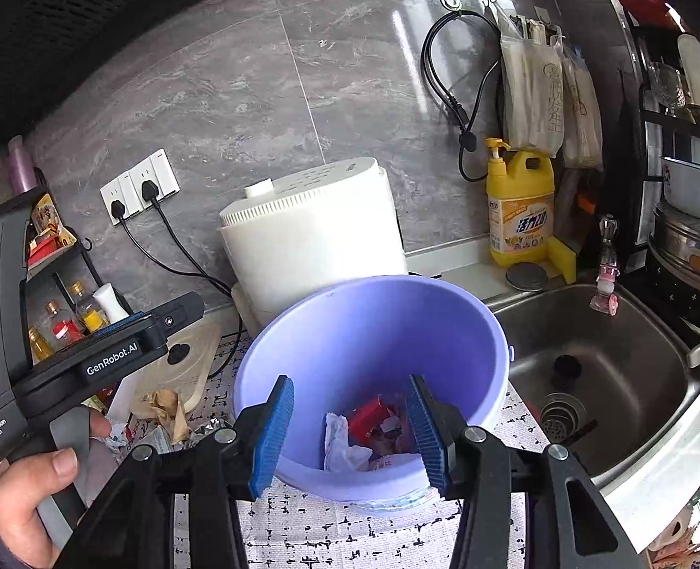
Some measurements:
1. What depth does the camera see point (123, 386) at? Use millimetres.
About 437 millimetres
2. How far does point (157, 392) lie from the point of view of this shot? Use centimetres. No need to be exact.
About 34 centimetres
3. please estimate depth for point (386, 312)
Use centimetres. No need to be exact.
About 28 centimetres
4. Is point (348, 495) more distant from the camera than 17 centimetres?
Nope
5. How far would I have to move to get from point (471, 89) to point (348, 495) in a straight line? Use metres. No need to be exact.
About 0.58 metres
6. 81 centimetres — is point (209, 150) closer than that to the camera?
Yep
